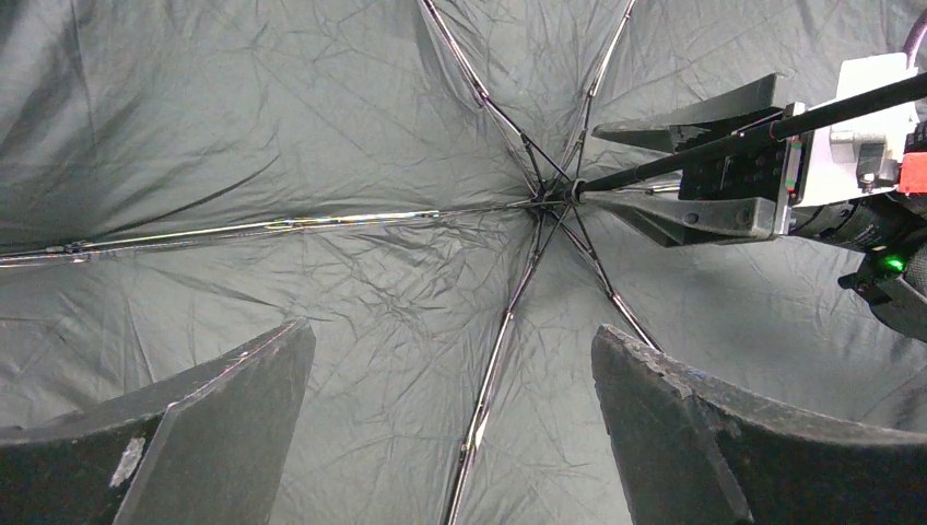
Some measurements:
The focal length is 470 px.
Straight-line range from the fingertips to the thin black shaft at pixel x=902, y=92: 0.222 m.
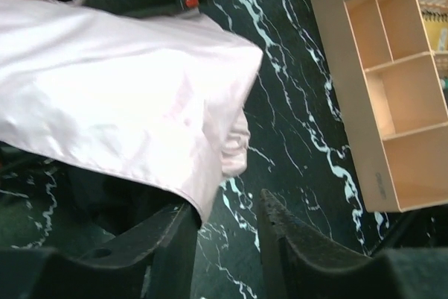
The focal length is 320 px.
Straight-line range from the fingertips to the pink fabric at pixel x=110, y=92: 0.066 m.
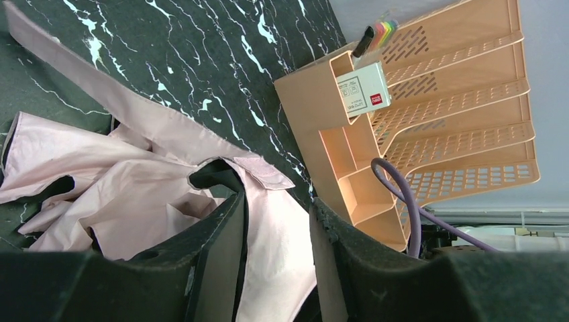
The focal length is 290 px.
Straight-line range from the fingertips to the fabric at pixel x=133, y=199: 0.113 m.
